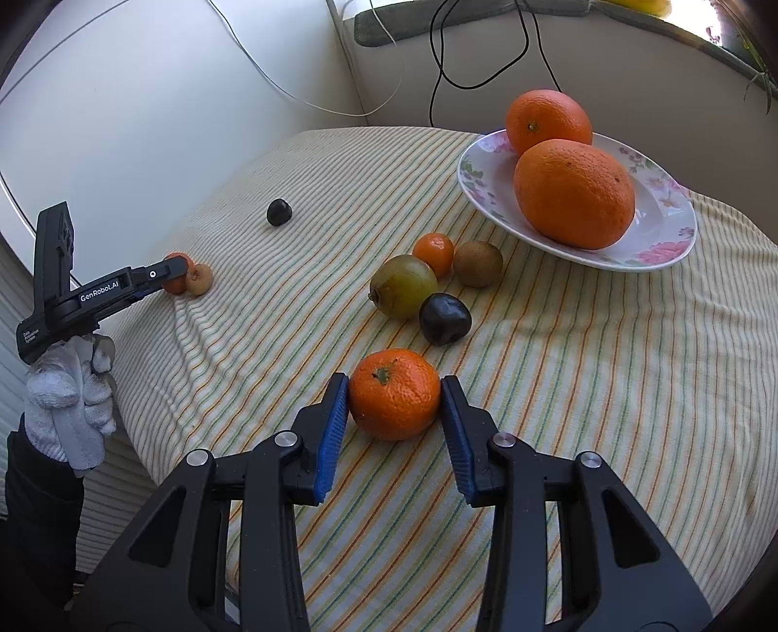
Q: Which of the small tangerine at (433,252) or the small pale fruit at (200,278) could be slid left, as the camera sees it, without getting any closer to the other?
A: The small pale fruit
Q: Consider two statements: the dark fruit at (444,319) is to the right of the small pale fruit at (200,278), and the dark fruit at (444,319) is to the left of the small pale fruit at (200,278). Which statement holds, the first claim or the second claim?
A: The first claim
